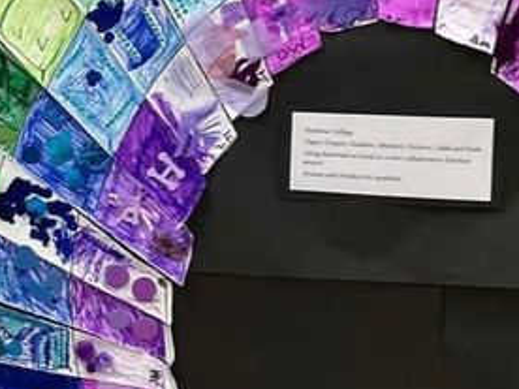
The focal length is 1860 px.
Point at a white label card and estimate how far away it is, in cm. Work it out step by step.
Location: (392, 156)
Opposite edges: (292, 151), (491, 162)
Size in pixels = sqrt((491 - 292)^2 + (162 - 151)^2) = 199 px
Physical size: about 19.9 cm
Depth = focal length * physical size / size in pixels = 1860 * 19.9 / 199 = 186.0 cm
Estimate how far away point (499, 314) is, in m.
1.849
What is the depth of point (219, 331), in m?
1.892
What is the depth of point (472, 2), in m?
1.832
